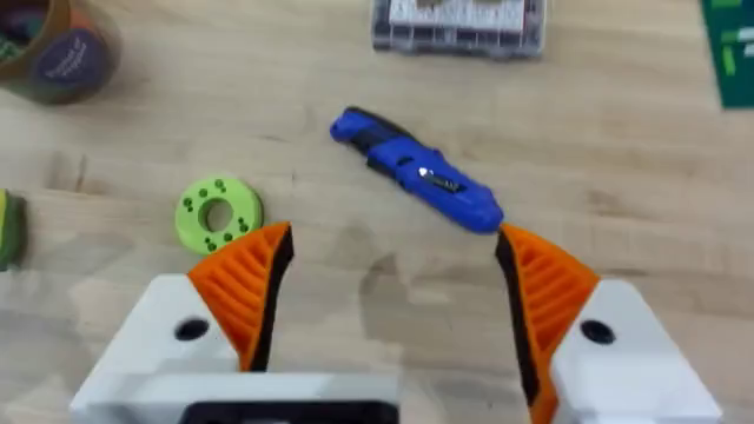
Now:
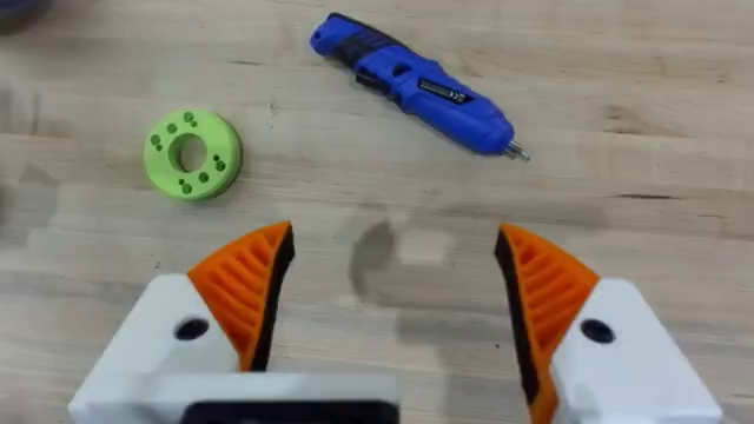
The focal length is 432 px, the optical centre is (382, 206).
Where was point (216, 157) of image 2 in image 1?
[240, 219]
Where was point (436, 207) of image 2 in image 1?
[436, 275]
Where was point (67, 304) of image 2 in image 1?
[87, 350]
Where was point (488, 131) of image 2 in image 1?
[480, 214]
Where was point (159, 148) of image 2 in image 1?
[190, 210]
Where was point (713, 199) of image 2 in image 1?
[686, 279]
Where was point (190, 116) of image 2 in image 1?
[220, 182]
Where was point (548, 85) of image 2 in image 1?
[537, 170]
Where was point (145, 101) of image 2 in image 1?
[181, 167]
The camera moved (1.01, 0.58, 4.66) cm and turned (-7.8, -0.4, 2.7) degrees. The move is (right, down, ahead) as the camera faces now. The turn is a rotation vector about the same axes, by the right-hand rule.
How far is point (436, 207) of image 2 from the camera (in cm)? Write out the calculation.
In image 1: (436, 275)
Lens distortion: small
Without the rotation = (436, 275) rotated by (7.8, 0.4, -2.7) degrees = (440, 213)
Shift in y = 213 - 207 = 6 px, too small to triangulate
Estimated depth ≈ 41.3 cm
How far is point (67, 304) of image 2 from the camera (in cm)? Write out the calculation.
In image 1: (87, 350)
Lens distortion: small
Without the rotation = (87, 350) rotated by (7.8, 0.4, -2.7) degrees = (108, 300)
Shift in x = 108 - 67 = 41 px
Pixels from centre = 108 - 382 = -274 px
Depth = (focal length × move right - pixels from centre × move ahead) / shift = (432 × 1.01 - (-274) × 4.66) / 41 = (436.32 - (-1276.84)) / 41 = 1713.16 / 41 = 41.8 cm
